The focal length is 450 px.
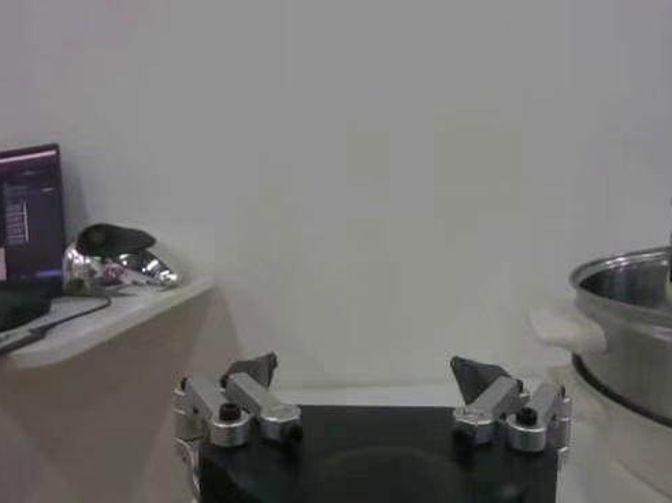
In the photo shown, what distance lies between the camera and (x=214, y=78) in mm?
772

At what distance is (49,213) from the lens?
0.839 metres

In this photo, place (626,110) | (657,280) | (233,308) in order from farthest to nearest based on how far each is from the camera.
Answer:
1. (233,308)
2. (626,110)
3. (657,280)

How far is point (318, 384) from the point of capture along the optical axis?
76.2cm

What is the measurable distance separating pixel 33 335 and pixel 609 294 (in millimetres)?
597

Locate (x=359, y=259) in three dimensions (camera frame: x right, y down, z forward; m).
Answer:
(0.039, 0.013, 0.738)

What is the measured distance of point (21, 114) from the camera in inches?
34.36

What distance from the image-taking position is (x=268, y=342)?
0.790 m

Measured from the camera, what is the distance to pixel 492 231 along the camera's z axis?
0.686 meters

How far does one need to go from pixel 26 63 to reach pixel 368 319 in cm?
79.5

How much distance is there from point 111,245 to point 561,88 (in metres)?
0.740

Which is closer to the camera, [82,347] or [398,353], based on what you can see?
[82,347]

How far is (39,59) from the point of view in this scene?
2.797 ft

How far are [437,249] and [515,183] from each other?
15.2cm

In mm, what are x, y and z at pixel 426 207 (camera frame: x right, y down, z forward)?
(142, -69, 706)

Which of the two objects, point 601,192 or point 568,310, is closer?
point 568,310

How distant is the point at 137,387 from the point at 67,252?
28.9cm

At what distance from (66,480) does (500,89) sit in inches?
43.74

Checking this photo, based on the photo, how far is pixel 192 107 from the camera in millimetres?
786

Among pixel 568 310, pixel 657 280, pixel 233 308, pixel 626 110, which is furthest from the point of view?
pixel 233 308

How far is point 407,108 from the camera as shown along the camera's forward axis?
0.701 meters

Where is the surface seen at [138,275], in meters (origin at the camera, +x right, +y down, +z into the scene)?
(-0.325, 0.040, 0.752)
